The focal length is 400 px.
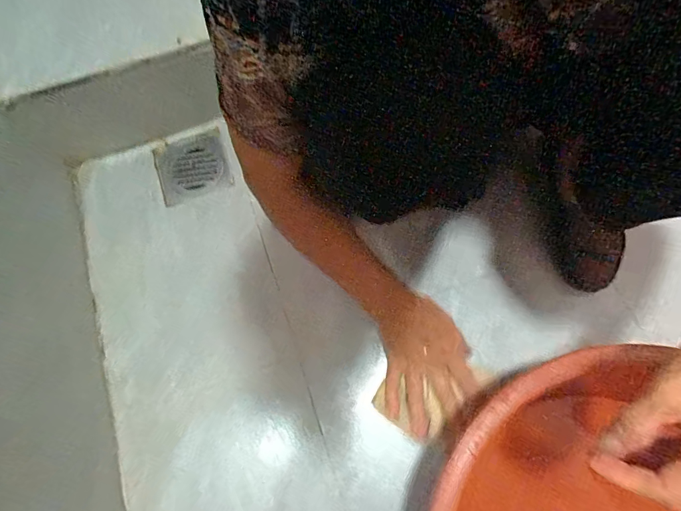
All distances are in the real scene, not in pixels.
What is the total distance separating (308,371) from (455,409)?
0.175 m

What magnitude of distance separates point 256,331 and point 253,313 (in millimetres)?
25

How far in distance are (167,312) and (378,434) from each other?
0.300 metres

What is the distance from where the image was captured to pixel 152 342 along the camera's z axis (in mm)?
499

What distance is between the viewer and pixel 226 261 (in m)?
0.539

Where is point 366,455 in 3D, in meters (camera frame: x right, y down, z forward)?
(0.030, 0.223, 0.446)

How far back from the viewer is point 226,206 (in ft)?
1.852

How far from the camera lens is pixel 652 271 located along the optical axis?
1.602 ft

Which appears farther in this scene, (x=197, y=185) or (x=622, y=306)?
(x=197, y=185)

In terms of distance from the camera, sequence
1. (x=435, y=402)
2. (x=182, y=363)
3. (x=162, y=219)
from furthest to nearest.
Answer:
(x=162, y=219) → (x=182, y=363) → (x=435, y=402)

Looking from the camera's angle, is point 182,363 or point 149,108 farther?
point 149,108

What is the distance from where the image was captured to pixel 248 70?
0.755ft

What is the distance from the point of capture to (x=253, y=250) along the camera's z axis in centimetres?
54.0

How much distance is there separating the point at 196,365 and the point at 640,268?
556mm

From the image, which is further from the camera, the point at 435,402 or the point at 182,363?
the point at 182,363

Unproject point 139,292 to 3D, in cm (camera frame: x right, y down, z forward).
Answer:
(-25.8, 4.8, 51.9)

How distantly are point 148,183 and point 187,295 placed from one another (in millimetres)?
183

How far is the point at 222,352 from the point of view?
19.45 inches

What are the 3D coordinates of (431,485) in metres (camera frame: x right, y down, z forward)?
(0.097, 0.243, 0.421)

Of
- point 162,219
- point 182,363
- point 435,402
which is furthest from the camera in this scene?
point 162,219

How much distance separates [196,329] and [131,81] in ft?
1.211

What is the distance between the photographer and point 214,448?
453 millimetres

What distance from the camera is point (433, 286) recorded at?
1.648 ft
